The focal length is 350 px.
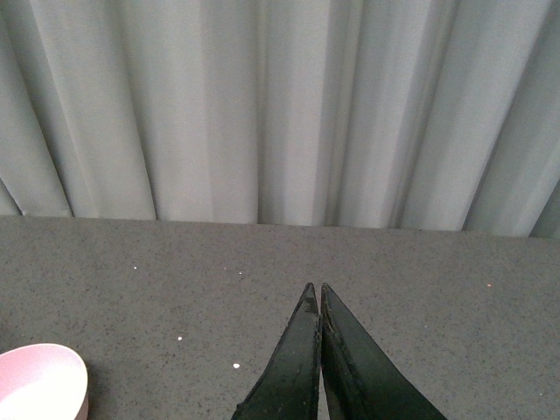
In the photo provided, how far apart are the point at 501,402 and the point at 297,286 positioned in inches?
10.01

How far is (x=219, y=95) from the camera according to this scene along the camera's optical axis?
0.473 m

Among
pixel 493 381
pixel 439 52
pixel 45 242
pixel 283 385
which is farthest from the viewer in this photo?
pixel 45 242

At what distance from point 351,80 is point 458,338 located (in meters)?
0.376

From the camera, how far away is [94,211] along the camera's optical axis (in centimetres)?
58.8

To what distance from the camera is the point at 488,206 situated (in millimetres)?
623

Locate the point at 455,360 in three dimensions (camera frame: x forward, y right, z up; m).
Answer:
(0.387, 0.196, -0.163)

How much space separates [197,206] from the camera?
586 mm

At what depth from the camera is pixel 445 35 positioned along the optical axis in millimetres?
475

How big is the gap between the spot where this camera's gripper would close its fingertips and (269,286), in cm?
38.0

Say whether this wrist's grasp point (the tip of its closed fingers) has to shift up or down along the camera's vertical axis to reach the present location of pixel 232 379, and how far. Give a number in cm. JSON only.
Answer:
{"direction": "down", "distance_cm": 14.9}

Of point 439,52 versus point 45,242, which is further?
point 45,242

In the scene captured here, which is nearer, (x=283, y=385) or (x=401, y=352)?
(x=283, y=385)

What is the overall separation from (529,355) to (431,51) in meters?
0.398

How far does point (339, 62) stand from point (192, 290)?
37.1cm

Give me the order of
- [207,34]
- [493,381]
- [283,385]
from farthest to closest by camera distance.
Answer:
1. [207,34]
2. [493,381]
3. [283,385]

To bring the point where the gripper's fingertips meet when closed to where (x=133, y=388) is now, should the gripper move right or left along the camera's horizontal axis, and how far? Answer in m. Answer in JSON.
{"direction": "left", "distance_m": 0.156}

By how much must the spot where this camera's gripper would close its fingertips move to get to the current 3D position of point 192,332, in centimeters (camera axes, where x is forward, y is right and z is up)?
(30.7, -11.0, -11.7)

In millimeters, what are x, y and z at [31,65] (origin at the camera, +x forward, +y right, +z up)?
(470, -339, 203)

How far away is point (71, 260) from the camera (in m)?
0.503

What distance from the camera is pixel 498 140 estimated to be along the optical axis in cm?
54.4

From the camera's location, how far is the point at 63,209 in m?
0.589

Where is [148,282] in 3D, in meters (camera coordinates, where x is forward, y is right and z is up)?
(0.473, -0.180, -0.093)

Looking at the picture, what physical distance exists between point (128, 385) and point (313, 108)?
40.4 cm

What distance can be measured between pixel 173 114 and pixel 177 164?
0.271 feet

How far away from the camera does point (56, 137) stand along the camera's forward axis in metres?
0.526

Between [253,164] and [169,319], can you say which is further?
[253,164]
